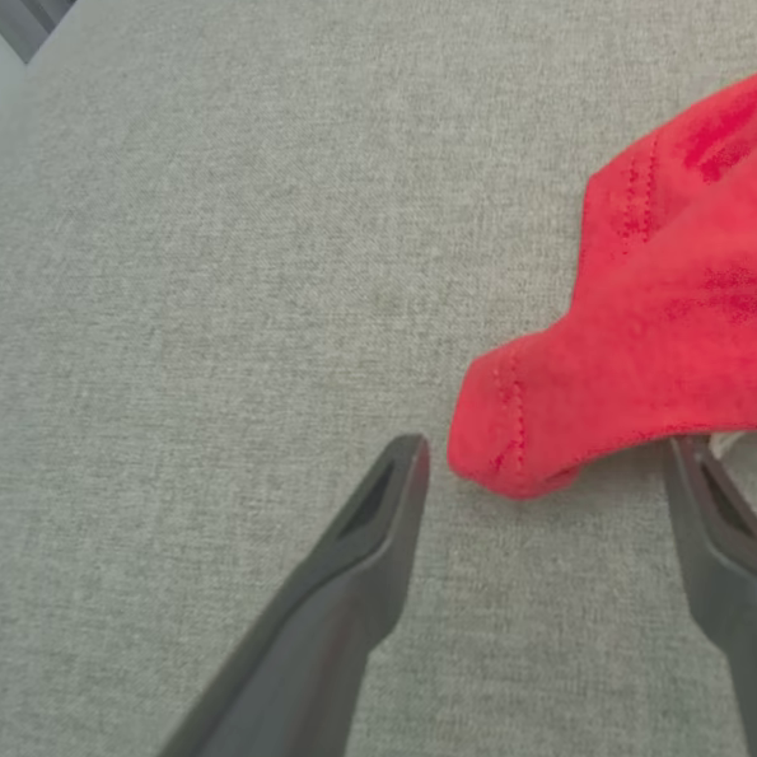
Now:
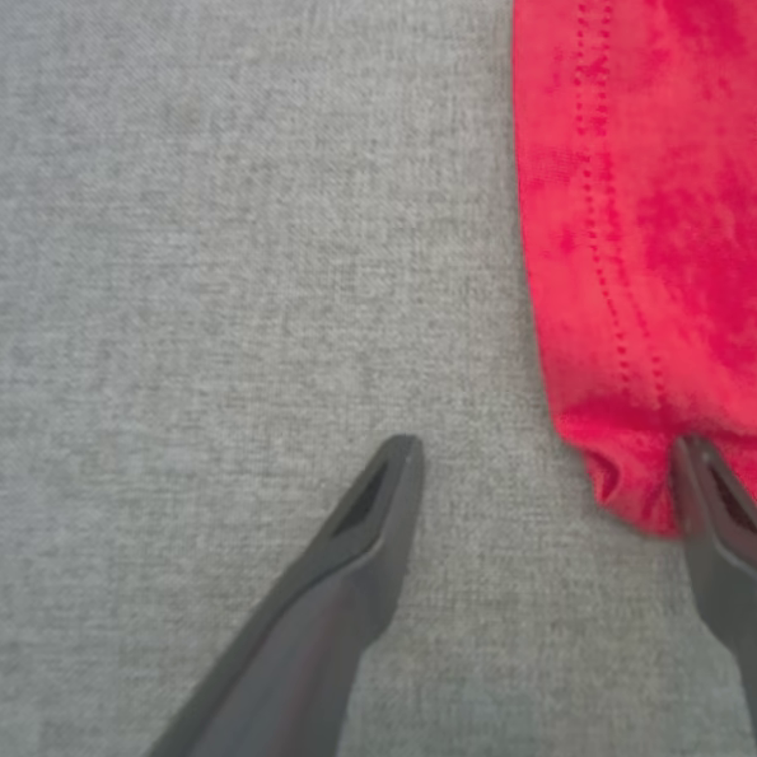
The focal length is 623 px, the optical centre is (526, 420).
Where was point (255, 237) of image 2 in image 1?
[441, 396]
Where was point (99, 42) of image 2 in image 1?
[325, 242]
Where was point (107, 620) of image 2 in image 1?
hidden
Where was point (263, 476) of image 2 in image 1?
[446, 580]
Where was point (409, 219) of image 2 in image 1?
hidden
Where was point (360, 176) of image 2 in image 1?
hidden
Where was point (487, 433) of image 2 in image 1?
[614, 554]
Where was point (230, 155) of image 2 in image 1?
[422, 333]
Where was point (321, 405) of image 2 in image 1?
[489, 527]
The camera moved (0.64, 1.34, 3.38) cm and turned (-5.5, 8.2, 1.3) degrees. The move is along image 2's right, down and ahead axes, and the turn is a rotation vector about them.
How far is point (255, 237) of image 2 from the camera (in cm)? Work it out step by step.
Same point in image 1: (441, 396)
Lens distortion: small
With the camera's turn undone = (441, 396) rotated by (5.5, -8.2, -1.3) degrees = (345, 337)
Parallax in y = 337 - 237 = 100 px
Pixels from centre = 337 - 420 = -83 px
Depth = (focal length * move down - pixels from centre * move ahead) / parallax = (623 * 1.34 - (-83) * 3.38) / 100 = (834.82 - (-280.54)) / 100 = 1115.36 / 100 = 11.2 cm
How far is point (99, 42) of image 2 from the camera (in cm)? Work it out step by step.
Same point in image 1: (325, 242)
Lens distortion: too large to triangulate
Estimated depth ~ 12.2 cm
